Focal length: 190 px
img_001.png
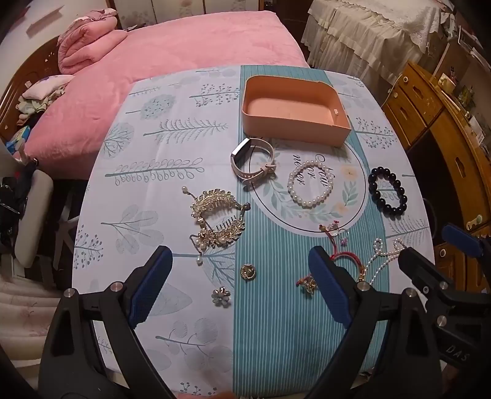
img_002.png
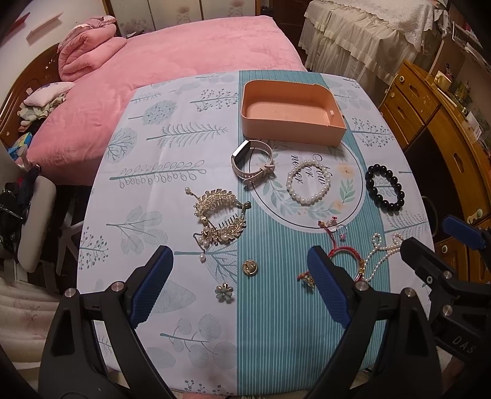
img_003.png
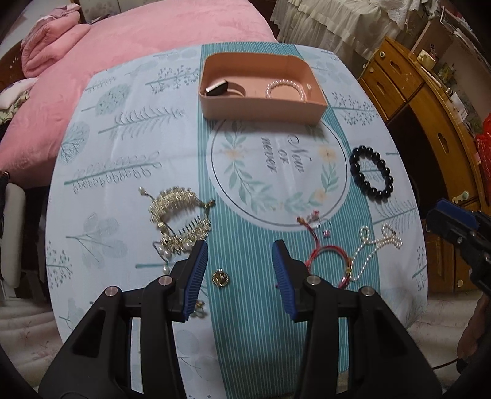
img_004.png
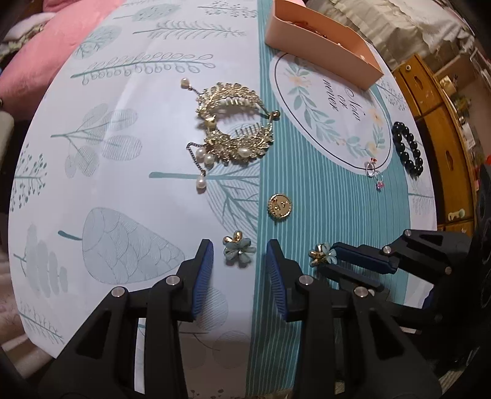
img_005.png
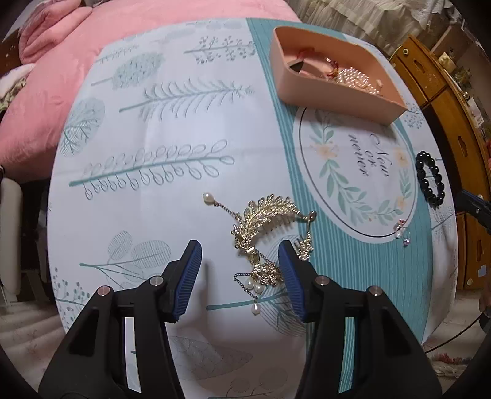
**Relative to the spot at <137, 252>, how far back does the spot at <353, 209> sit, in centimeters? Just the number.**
2.3

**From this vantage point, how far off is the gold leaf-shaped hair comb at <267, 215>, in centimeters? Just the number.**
14.6

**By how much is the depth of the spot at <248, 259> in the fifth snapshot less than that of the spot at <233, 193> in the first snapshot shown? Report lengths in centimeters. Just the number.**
11.4

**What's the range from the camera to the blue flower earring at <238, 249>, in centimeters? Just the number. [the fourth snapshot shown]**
13.4

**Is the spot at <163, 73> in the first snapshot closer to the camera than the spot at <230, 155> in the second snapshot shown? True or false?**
false

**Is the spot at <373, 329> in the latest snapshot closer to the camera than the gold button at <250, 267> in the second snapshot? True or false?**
true

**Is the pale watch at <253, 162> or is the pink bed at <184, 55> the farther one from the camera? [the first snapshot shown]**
pink bed

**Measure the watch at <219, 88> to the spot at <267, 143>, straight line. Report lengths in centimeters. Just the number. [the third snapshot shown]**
11.6

